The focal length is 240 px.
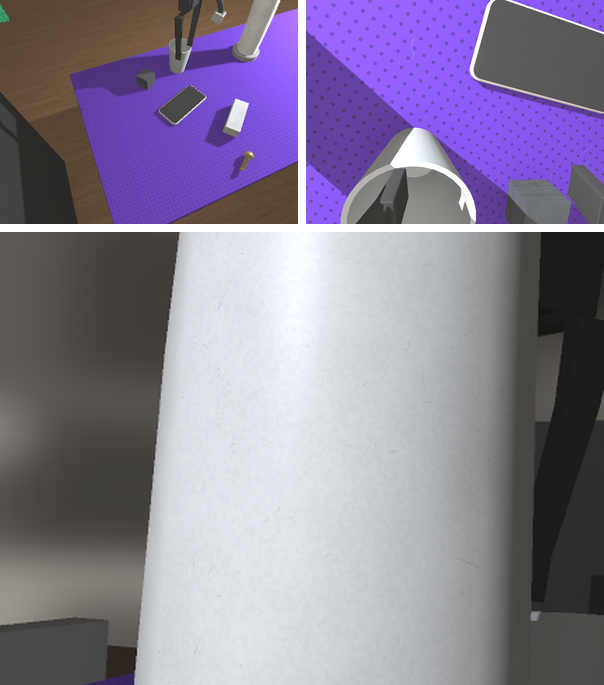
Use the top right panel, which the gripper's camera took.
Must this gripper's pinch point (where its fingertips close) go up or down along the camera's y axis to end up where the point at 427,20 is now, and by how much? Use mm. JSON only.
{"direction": "up", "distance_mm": 109}

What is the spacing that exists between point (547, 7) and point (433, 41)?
4.12 inches

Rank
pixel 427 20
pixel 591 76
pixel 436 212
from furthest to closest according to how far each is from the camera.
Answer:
pixel 591 76 > pixel 427 20 > pixel 436 212

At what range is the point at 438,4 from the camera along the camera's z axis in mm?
198

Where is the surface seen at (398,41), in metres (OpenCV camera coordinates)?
(-0.047, -0.059, 0.200)

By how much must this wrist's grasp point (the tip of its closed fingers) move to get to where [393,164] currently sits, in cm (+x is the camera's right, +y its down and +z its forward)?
(-4.7, -0.7, 0.6)

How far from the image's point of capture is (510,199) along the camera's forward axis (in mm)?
239

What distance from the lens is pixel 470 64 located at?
8.37 inches

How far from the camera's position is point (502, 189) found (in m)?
0.244

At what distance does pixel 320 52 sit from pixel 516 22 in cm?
16.3

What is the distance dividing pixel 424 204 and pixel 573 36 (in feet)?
0.626

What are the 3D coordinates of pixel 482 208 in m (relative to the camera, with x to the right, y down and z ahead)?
(0.028, 0.099, 0.246)

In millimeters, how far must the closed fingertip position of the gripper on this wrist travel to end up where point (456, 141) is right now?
113

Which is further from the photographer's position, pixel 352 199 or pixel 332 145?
pixel 332 145

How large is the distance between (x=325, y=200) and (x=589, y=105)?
263 millimetres

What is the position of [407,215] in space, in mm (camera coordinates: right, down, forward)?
(-35, 76, 177)

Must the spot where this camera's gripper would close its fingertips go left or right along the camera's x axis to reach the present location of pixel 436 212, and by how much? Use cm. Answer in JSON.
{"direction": "left", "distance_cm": 3.0}

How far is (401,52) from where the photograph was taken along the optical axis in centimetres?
20.2

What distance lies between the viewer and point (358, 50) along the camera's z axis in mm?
197

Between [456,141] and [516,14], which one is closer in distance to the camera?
[516,14]

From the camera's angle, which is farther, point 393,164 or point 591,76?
point 591,76

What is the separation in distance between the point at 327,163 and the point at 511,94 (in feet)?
0.582

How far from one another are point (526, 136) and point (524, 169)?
35mm

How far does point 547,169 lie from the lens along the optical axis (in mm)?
247

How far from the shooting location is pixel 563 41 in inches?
8.35

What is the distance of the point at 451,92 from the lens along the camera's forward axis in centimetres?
21.6

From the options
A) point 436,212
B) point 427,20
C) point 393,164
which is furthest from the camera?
point 427,20
